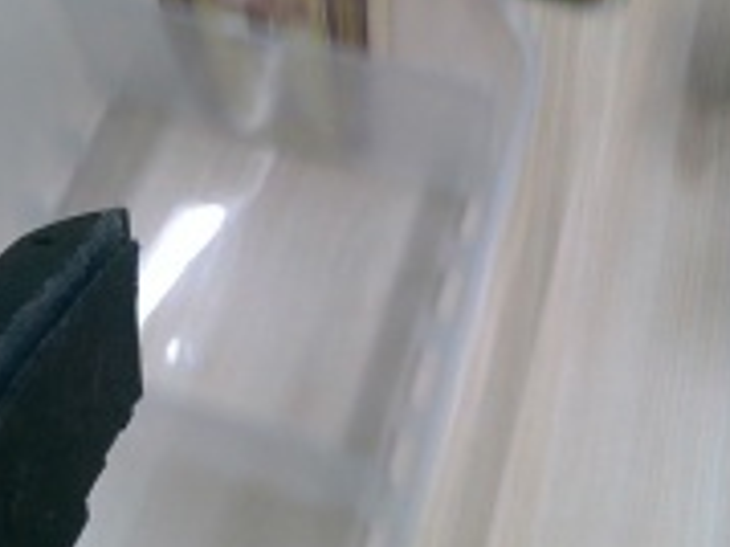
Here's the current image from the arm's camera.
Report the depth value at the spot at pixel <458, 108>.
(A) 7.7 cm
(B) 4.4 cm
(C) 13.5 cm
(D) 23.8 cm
D

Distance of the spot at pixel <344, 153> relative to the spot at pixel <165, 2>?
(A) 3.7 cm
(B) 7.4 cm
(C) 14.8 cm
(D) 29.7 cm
B

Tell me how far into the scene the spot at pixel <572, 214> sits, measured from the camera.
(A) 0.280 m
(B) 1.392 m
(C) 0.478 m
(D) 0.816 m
A

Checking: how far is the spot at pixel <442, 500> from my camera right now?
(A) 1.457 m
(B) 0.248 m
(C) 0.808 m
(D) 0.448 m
B

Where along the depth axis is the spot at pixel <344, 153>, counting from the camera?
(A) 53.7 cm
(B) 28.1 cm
B

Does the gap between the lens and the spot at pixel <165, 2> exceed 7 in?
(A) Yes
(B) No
A

